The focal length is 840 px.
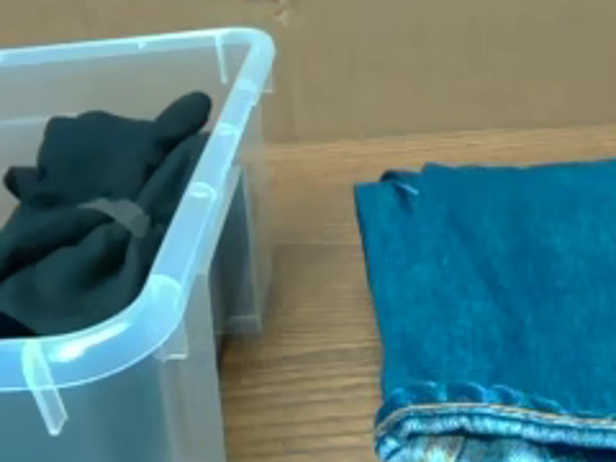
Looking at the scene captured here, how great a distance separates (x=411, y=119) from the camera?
24.91 inches

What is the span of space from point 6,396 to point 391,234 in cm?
19.7

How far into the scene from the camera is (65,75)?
456 mm

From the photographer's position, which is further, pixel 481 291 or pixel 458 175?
pixel 458 175

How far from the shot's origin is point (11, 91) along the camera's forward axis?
0.464 metres

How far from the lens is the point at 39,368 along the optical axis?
21.1 cm

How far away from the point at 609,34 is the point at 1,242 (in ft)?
1.445

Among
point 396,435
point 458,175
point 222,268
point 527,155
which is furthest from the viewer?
point 527,155

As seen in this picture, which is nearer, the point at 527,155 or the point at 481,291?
the point at 481,291

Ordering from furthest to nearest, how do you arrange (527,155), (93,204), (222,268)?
1. (527,155)
2. (222,268)
3. (93,204)

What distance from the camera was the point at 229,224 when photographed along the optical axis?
386mm

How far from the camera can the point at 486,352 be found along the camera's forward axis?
0.298 m

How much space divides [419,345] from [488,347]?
25 mm

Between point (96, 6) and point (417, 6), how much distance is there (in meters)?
0.238

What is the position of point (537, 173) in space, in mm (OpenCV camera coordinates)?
(125, -32, 446)

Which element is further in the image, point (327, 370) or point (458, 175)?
point (458, 175)

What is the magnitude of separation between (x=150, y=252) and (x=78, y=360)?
0.421ft

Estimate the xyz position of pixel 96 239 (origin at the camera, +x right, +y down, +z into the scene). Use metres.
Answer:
(-0.083, 0.003, 0.337)

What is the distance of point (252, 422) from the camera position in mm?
384

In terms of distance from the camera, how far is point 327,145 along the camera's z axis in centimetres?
63.8

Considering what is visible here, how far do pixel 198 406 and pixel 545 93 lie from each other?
42.1cm

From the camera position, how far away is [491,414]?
0.265 m

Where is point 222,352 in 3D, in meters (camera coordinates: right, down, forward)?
(-0.043, 0.061, 0.432)
